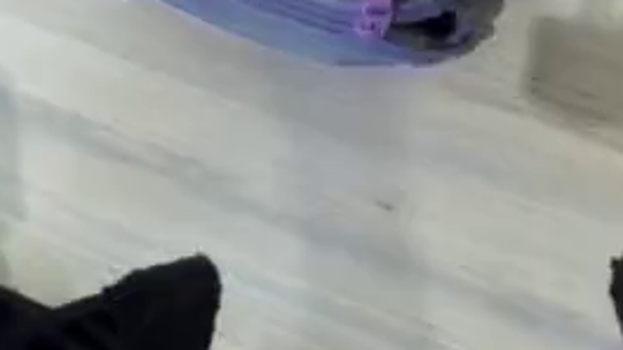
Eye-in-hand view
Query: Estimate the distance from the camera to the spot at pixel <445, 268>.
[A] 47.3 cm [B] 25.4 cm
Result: A
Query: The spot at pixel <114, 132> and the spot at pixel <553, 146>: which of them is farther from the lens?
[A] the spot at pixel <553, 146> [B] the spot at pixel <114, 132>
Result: B
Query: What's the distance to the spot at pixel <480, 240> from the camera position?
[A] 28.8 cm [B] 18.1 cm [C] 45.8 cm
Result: C
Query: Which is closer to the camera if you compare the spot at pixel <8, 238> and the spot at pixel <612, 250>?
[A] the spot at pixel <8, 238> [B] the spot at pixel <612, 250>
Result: B
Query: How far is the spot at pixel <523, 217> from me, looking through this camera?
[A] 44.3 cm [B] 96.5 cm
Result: A
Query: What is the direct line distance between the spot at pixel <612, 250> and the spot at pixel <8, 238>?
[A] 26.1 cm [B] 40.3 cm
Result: B
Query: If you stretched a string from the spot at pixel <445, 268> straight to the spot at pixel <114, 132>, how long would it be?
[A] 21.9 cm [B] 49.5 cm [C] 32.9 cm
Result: A
